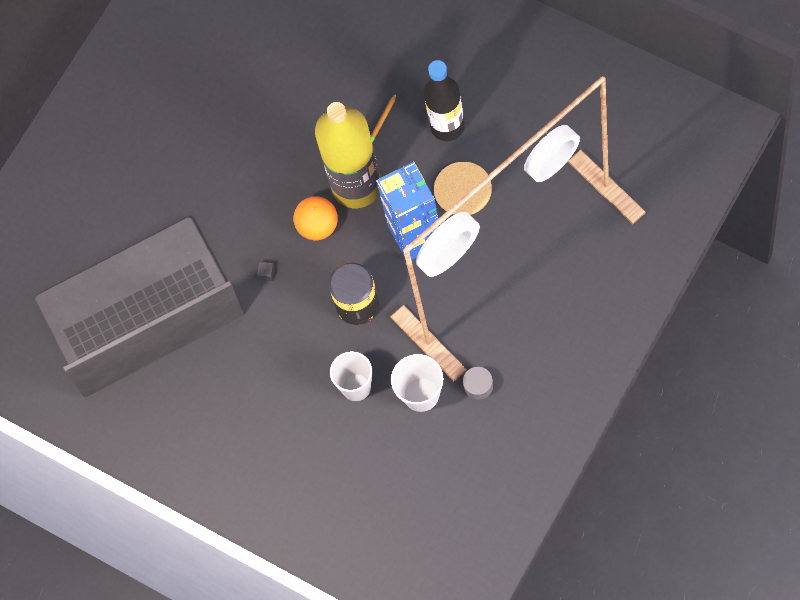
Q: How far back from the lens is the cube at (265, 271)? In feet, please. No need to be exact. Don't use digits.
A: fourteen feet
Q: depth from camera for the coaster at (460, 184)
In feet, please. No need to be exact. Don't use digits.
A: fourteen feet
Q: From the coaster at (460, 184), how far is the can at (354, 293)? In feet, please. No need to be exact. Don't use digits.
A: one foot
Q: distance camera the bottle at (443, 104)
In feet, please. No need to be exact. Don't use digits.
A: fourteen feet
